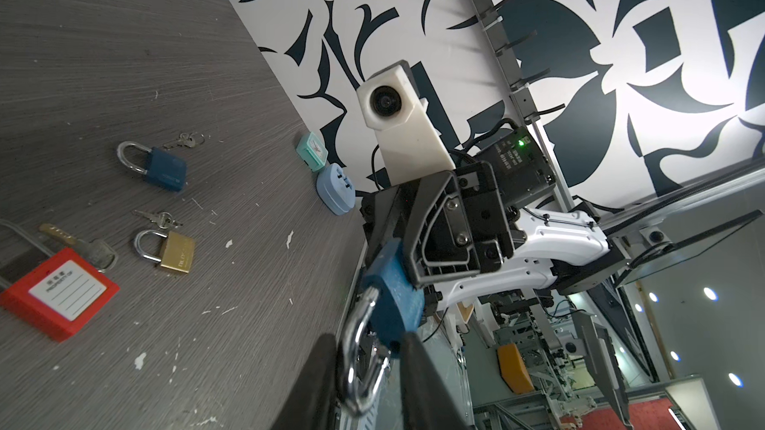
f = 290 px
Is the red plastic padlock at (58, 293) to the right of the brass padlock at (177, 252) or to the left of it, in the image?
left
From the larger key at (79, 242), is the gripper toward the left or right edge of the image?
right
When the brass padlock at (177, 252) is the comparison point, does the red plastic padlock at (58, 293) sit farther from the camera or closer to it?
closer
